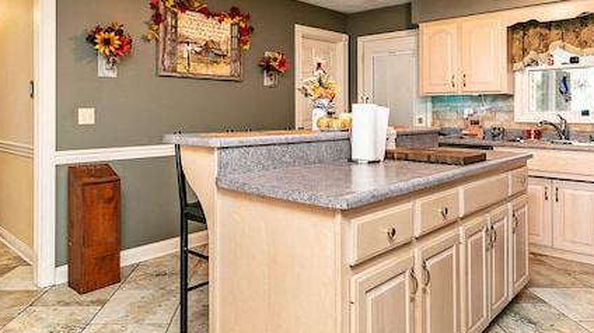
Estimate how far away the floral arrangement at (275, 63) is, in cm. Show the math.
Edge pixels: (258, 63), (289, 63)
Actual span ≈ 31.5 cm
Span in the image = 289 - 258 = 31 px
Focal length ≈ 440 px
Depth = focal length · actual span / span in the image = 440 · 31.5 / 31 = 447.1 cm
